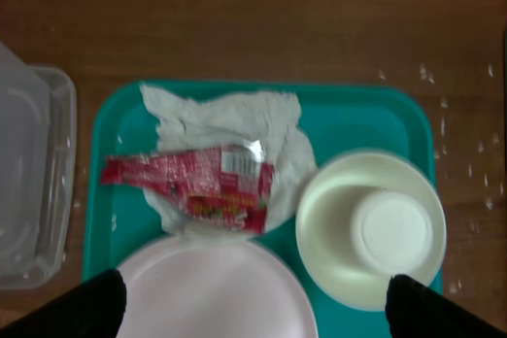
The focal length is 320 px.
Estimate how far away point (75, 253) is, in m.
0.27
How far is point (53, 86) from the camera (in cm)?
28.7
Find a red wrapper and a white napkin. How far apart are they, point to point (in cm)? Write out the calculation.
Red wrapper: pixel (212, 180), depth ≈ 25.2 cm
White napkin: pixel (240, 118), depth ≈ 26.7 cm
Difference in the image plane ≈ 5.7 cm
Depth difference = 26.7 − 25.2 = 1.5 cm
Distance = √(difference in the image plane² + depth difference²) = √(5.7² + 1.5²) = 5.9 cm
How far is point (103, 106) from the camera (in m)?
0.27
